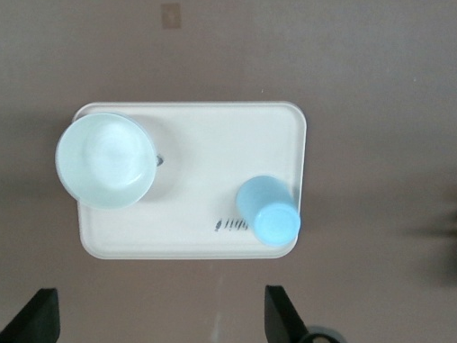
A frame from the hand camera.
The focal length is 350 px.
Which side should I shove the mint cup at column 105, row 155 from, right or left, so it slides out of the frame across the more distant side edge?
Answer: left
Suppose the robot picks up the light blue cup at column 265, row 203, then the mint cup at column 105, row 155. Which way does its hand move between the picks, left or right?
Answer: left
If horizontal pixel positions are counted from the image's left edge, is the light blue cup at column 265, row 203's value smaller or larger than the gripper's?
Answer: larger
